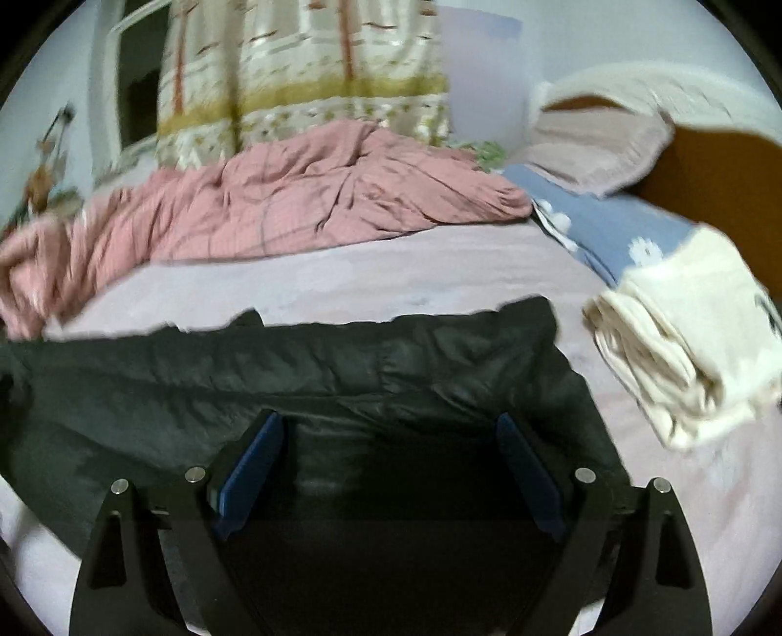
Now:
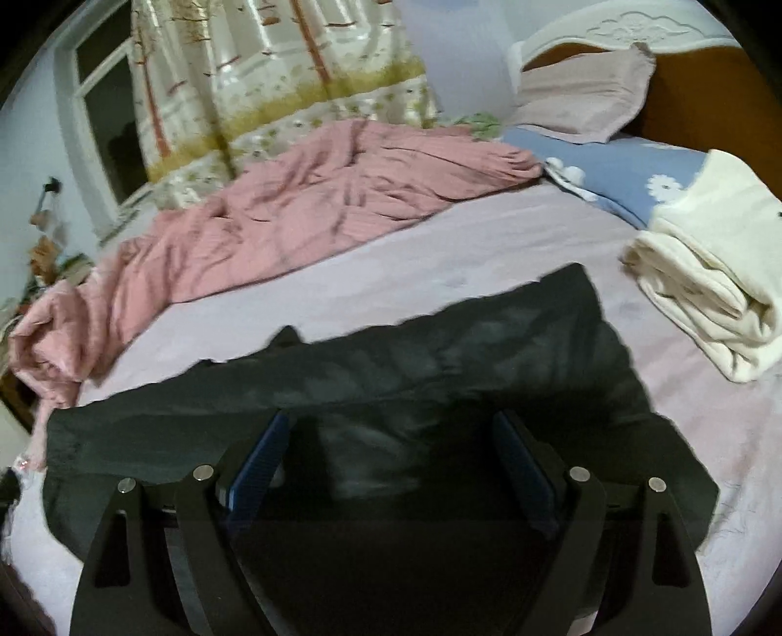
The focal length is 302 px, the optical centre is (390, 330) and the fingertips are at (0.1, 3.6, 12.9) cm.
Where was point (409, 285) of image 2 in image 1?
[376, 294]
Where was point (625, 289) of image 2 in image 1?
[580, 341]
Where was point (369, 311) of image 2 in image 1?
[333, 312]
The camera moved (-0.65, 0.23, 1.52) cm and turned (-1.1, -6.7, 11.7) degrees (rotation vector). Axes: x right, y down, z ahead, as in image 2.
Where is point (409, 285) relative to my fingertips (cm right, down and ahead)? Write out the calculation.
In image 1: (376, 294)
Lens distortion: small
Without the rotation = (376, 294) rotated by (1.1, 6.7, -11.7) degrees = (403, 288)
Shift in x = 403 − 409 = -6 px, too small to triangulate
Estimated depth ≈ 33.9 cm
Right of the camera = (x − centre x) × depth / focal length = (409 − 390) × 33.9 / 302 = 2.1 cm
Down from the camera = (y − centre y) × depth / focal length = (285 − 330) × 33.9 / 302 = -5.1 cm
From the fingertips = (right, down, depth) − fingertips = (2.1, -5.1, 33.9) − (0.1, 3.6, 12.9) = (2.0, -8.7, 21.0) cm
Between the fingers? no
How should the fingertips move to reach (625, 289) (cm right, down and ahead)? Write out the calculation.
In image 1: (580, 341)
Lens distortion: too large to triangulate
Estimated depth ≈ 22.9 cm
Right of the camera ≈ 23.3 cm
Down from the camera ≈ -4.0 cm
From the fingertips = (right, down, depth) − fingertips = (23.3, -4.0, 22.9) − (0.1, 3.6, 12.9) = (23.2, -7.6, 10.0) cm
Between the fingers? no
